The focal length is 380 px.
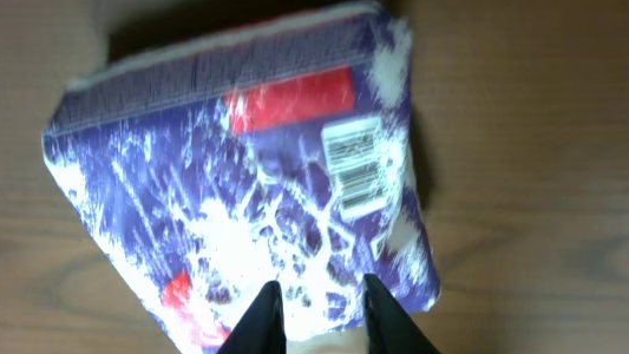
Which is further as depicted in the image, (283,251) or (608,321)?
(608,321)

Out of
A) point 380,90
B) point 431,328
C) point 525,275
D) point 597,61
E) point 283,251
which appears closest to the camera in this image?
point 380,90

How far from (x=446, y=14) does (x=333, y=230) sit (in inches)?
3.83

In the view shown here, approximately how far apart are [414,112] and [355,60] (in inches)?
2.99

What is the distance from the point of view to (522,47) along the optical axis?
0.159 meters

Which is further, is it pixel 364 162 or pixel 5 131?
pixel 5 131

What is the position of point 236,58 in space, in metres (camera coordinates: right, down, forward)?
(-0.024, -0.036, 0.115)

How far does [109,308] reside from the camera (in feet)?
0.792

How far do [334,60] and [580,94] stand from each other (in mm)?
132

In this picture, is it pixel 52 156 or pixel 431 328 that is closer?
pixel 52 156

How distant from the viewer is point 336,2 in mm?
147

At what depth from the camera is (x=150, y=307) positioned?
15.8 cm

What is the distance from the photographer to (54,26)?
148 millimetres

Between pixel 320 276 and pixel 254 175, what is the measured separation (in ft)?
0.157

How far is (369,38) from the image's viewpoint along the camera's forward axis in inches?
4.21

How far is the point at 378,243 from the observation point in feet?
0.442

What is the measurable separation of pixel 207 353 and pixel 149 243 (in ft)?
0.226

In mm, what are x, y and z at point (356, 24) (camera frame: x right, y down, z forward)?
(12, -45, 111)

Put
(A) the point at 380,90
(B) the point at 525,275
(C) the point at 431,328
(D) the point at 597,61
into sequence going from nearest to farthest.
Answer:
(A) the point at 380,90 → (D) the point at 597,61 → (B) the point at 525,275 → (C) the point at 431,328

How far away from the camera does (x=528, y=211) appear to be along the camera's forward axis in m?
0.209

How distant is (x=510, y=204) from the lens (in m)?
0.206

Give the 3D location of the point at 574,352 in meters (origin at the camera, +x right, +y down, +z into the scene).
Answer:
(0.194, 0.131, 0.287)

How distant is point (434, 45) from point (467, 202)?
88mm
